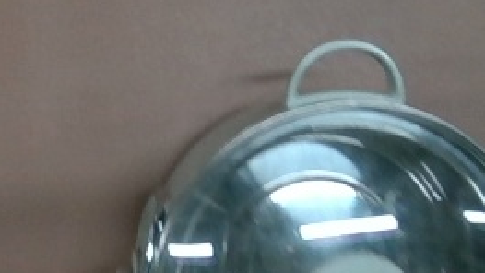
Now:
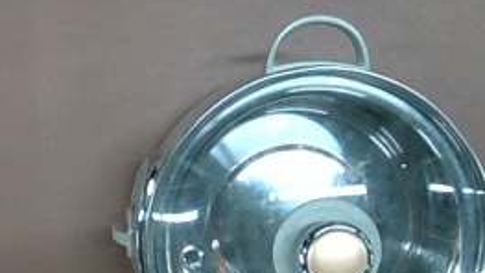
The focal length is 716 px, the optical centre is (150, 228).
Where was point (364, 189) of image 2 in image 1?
[393, 222]
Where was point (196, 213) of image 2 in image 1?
[209, 253]
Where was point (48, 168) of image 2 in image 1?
[47, 200]
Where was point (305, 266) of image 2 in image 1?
out of view
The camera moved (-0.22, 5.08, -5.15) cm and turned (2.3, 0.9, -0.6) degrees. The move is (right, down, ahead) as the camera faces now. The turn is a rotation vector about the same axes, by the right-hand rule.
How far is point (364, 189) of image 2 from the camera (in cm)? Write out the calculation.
In image 1: (393, 222)
Lens distortion: small
Without the rotation = (393, 222) rotated by (-2.3, -0.9, 0.6) degrees = (381, 253)
Disparity in y = 253 − 189 = 64 px
Pixels from centre = 253 − 228 = 25 px
Depth = (focal length × move down − pixels from centre × move ahead) ÷ disparity = (716 × 5.08 − 25 × (-5.15)) ÷ 64 = (3637.28 − (-128.75)) ÷ 64 = 3766.03 ÷ 64 = 58.8 cm
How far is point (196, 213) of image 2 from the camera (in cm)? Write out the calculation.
In image 1: (209, 253)
Lens distortion: small
Without the rotation = (209, 253) rotated by (-2.3, -0.9, 0.6) degrees = (197, 282)
Disparity in y = 282 − 213 = 69 px
Pixels from centre = 282 − 228 = 54 px
Depth = (focal length × move down − pixels from centre × move ahead) ÷ disparity = (716 × 5.08 − 54 × (-5.15)) ÷ 69 = (3637.28 − (-278.1)) ÷ 69 = 3915.38 ÷ 69 = 56.7 cm
